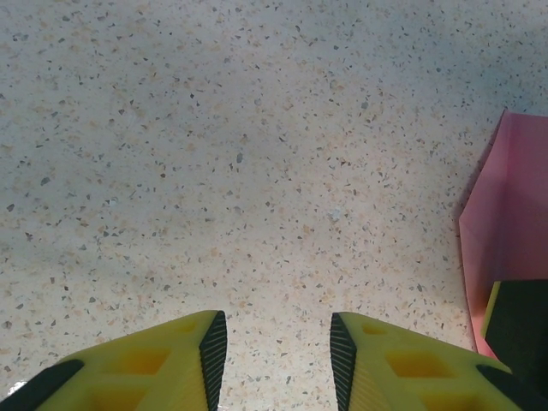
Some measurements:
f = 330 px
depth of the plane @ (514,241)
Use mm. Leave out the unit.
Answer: 224
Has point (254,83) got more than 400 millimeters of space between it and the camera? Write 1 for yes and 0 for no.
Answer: 0
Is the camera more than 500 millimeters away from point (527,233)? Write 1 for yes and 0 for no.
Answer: 0
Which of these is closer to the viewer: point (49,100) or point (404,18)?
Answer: point (49,100)
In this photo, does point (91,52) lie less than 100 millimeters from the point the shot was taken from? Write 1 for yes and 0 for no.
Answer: 0
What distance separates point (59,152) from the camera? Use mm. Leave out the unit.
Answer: 161
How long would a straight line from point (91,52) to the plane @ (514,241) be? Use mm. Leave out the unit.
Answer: 281
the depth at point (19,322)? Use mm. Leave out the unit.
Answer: 153
